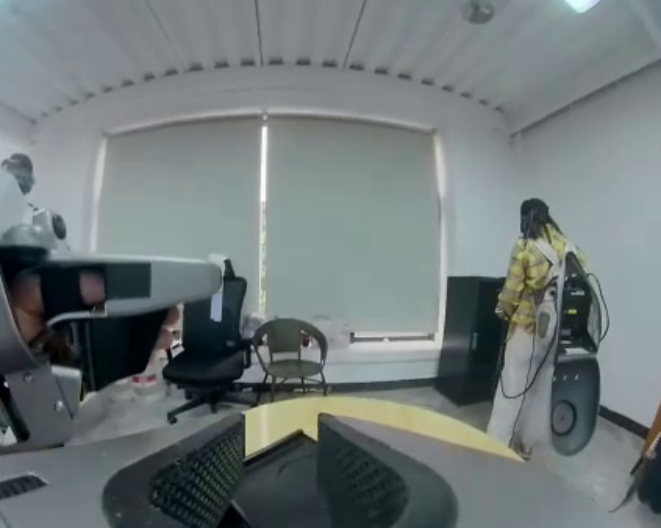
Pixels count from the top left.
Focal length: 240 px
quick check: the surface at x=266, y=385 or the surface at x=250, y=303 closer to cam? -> the surface at x=266, y=385
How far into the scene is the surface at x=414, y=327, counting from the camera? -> about 2.72 m
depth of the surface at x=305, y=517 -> about 0.16 m
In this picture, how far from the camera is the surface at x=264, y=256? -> about 2.41 m
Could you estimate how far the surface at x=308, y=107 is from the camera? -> about 2.35 m
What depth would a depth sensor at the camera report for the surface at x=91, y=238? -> about 1.89 m
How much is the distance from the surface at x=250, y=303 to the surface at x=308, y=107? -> about 2.20 m
